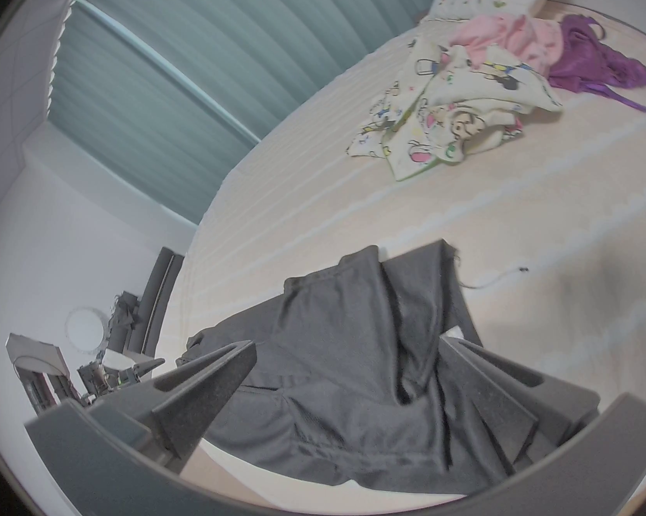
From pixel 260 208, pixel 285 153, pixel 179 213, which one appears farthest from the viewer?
pixel 179 213

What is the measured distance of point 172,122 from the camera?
1.23 metres

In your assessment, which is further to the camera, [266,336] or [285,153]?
[285,153]

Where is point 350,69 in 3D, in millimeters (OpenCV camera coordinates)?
(117, -920, 735)

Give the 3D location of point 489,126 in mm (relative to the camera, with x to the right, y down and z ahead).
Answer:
(173, -137, 142)

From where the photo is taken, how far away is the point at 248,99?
1.16 meters

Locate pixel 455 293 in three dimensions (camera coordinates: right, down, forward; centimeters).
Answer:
(10.8, 3.0, 14.4)

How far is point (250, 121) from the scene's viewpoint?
1.31 m

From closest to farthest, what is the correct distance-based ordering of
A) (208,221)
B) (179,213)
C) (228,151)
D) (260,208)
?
(260,208) < (208,221) < (228,151) < (179,213)

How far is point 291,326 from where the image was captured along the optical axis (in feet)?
0.82

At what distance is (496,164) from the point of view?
5.98 inches

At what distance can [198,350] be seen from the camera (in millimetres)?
401

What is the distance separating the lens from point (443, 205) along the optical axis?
0.594 feet

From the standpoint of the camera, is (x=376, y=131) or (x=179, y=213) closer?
(x=376, y=131)

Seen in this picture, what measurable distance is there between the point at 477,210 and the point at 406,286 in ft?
0.33

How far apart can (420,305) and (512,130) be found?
0.703ft

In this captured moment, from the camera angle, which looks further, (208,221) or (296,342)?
(208,221)

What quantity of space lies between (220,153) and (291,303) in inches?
72.24

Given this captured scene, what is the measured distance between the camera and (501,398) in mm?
41

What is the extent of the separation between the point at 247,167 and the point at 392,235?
3.277ft

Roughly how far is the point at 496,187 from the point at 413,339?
6.51 inches

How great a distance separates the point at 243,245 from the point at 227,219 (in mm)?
317

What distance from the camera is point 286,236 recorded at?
36.0 centimetres
